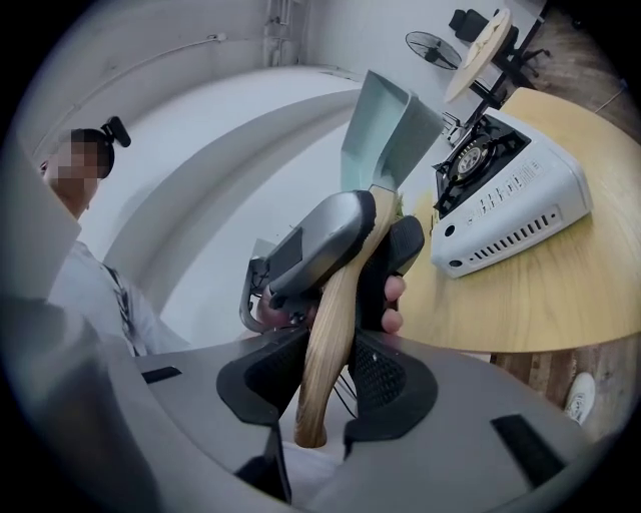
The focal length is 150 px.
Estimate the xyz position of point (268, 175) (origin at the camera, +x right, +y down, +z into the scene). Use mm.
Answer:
(-220, -302, 521)

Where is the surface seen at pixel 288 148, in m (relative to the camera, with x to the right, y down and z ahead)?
(-0.173, -0.489, 0.605)

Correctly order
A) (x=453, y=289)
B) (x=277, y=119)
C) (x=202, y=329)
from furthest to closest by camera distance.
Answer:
(x=277, y=119) > (x=202, y=329) > (x=453, y=289)

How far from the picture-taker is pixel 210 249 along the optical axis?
382 mm

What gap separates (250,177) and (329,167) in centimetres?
32.3

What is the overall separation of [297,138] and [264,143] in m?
0.185

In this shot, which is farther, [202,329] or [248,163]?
[248,163]

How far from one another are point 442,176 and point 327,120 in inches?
34.91

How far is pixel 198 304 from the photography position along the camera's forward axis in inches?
12.83

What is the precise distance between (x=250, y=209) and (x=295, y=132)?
1.823ft

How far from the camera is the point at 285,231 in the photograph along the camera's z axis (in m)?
0.449

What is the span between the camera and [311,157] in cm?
60.8

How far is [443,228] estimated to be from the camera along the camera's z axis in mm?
232

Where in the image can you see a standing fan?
(431,46)

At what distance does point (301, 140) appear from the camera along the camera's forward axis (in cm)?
65.0

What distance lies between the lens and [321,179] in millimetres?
562

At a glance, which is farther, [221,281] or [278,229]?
[278,229]

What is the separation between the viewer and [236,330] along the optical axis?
0.328 m
